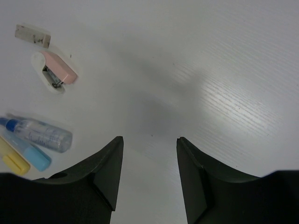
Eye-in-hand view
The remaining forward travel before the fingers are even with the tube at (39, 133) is 8.8 centimetres.
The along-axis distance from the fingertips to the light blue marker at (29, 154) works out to 7.3 centimetres.
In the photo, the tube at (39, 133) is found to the left of the gripper.
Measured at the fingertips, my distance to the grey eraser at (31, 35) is 27.2 centimetres.
